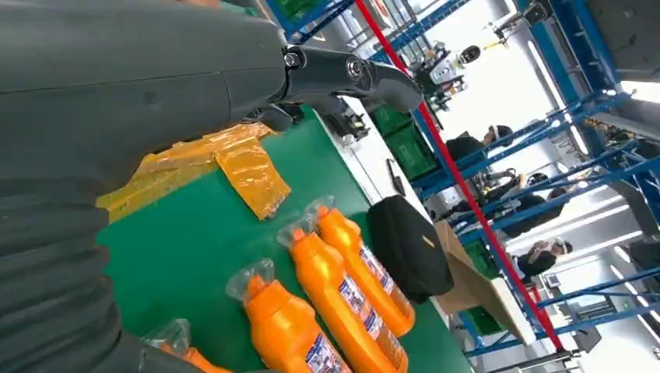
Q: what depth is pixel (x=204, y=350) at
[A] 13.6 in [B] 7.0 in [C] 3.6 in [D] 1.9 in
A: [A]
